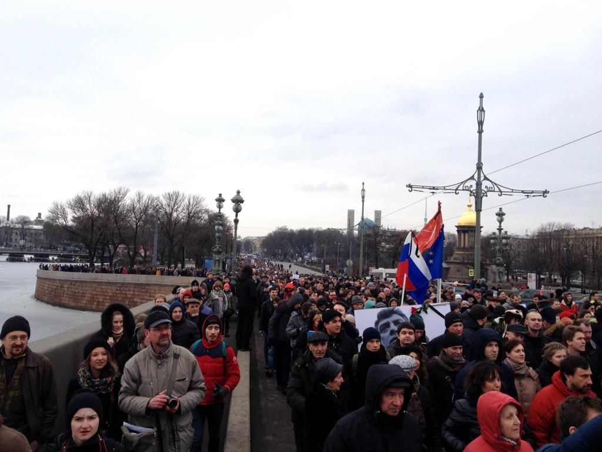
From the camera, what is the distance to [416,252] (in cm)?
1082

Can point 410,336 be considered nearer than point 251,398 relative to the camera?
Yes

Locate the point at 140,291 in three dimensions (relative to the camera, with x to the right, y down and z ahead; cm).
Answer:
(-1549, 626, 5025)

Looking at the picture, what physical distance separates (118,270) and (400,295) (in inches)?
1948

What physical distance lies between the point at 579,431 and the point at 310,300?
681cm

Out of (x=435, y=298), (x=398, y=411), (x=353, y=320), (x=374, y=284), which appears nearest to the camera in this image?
(x=398, y=411)

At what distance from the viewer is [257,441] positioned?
6.75 metres

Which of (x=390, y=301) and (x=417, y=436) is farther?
(x=390, y=301)

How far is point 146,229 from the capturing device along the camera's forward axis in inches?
2972

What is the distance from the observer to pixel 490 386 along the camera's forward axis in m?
3.92

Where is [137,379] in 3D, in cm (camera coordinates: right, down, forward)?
(-137, 128, 437)

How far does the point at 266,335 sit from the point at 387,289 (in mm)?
4443

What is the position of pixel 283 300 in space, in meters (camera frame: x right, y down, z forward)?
(-0.33, 1.40, 9.80)

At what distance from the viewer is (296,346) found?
18.9 feet

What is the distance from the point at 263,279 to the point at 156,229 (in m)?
42.5

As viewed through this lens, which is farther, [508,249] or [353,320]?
[508,249]

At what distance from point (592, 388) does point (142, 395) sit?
4313 millimetres

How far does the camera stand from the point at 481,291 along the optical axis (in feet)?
49.3

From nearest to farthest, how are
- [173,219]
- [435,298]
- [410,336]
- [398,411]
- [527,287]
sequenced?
[398,411] → [410,336] → [435,298] → [527,287] → [173,219]

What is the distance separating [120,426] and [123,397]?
1.78ft

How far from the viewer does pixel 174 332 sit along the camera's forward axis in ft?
21.5

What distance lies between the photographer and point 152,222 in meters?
74.8

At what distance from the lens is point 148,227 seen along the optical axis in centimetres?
7581
